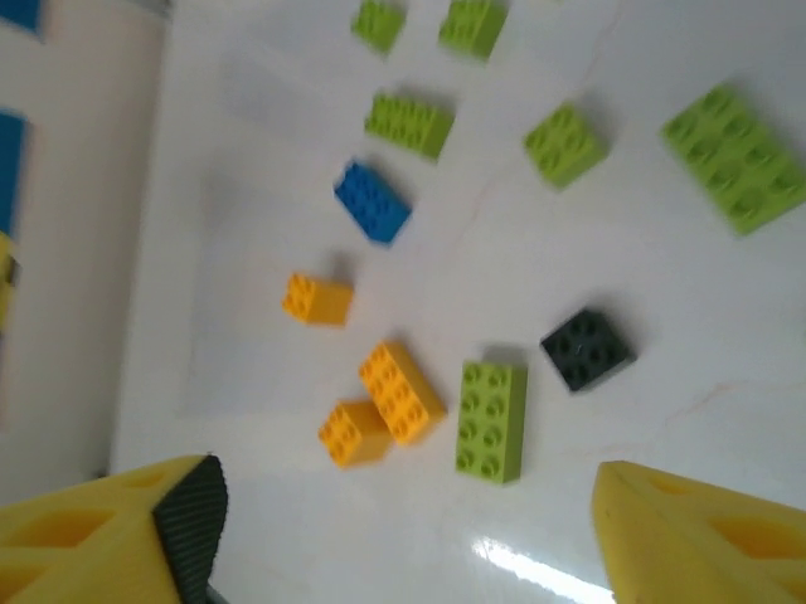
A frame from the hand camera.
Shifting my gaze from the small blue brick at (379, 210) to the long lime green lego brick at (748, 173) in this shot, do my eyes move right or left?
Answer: right
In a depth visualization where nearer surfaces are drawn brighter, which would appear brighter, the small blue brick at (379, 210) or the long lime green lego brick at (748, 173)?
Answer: the long lime green lego brick
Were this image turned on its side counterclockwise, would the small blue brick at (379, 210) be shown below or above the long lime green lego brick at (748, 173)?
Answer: below
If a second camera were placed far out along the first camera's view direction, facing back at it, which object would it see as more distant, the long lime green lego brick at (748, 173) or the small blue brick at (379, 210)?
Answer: the long lime green lego brick
